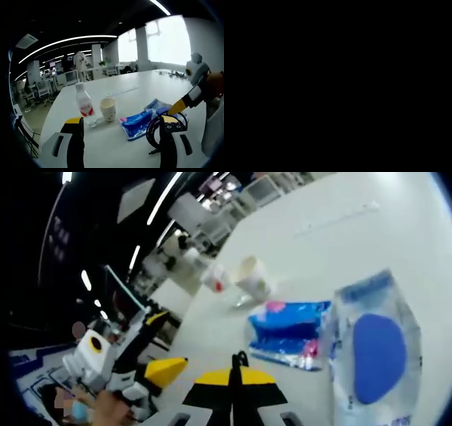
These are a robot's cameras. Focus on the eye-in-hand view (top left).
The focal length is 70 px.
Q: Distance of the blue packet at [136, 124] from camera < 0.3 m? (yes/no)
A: Yes.
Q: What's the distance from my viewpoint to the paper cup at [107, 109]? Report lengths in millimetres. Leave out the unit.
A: 250
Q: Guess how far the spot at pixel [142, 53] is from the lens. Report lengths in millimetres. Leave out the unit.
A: 2856
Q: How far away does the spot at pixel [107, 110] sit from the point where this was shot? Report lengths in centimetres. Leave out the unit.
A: 25.2
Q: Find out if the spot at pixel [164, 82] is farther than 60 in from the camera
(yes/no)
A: No.
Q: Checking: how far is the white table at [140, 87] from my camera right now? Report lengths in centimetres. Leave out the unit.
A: 61.5
